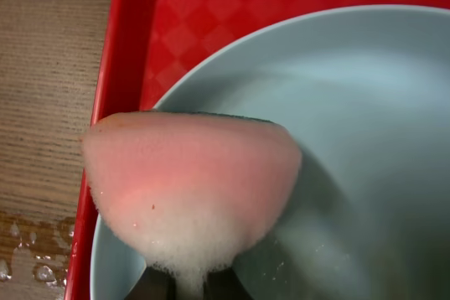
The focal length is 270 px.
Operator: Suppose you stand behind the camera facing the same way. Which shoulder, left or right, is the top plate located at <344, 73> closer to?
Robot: right
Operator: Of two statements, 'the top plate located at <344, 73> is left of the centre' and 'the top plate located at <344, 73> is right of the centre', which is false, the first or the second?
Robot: the first
